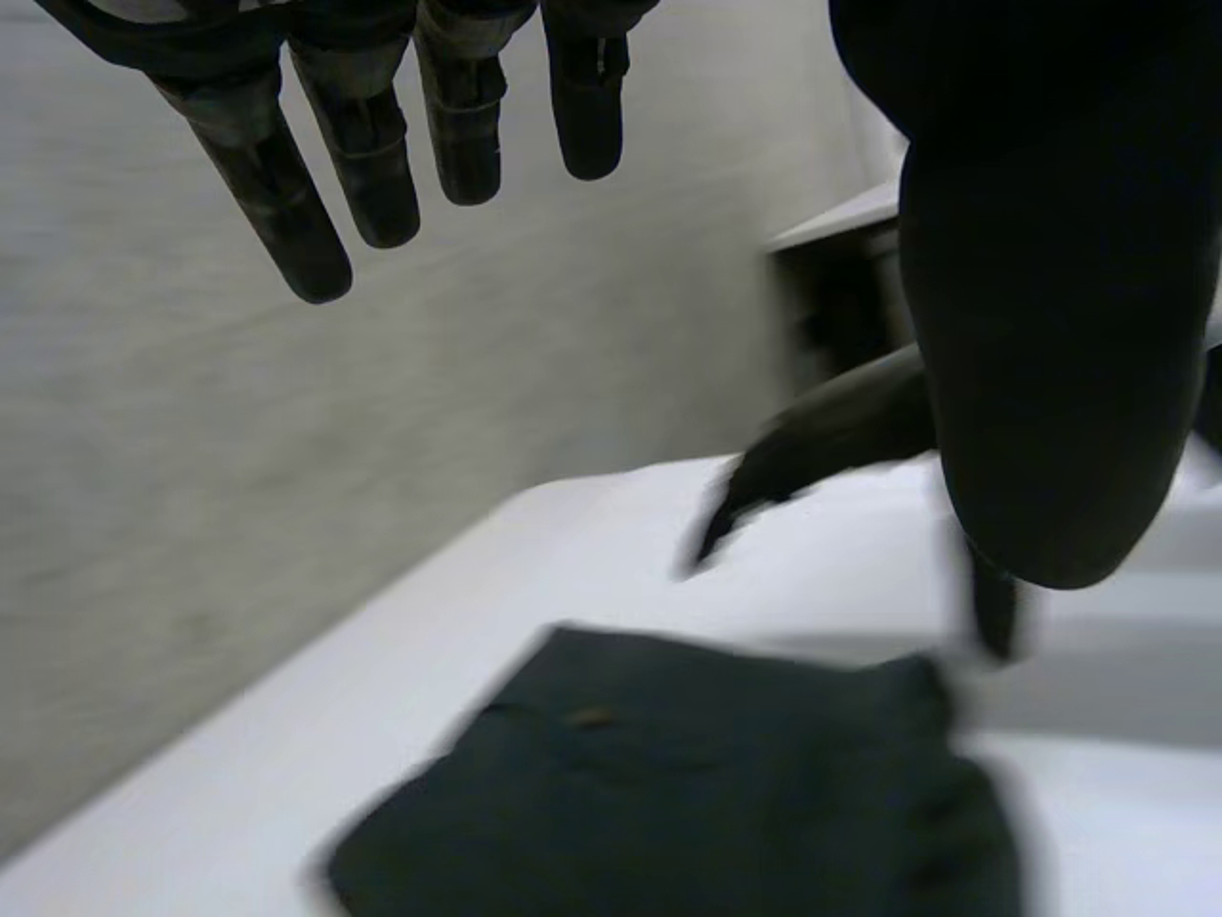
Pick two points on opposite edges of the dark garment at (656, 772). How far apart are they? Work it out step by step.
Real size ≈ 28.4 cm
Edge pixels: (424, 772), (982, 772)
Apparent size = 982 − 424 = 558 px
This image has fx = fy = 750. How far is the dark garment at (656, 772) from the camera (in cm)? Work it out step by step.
Depth = focal length × real size ÷ apparent size = 750 × 28.4 ÷ 558 = 38.2 cm
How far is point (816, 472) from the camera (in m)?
0.310
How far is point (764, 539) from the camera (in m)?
0.595
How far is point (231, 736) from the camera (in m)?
0.586
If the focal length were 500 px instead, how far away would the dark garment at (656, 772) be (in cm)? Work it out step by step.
Depth = focal length × real size ÷ apparent size = 500 × 28.4 ÷ 558 = 25.4 cm
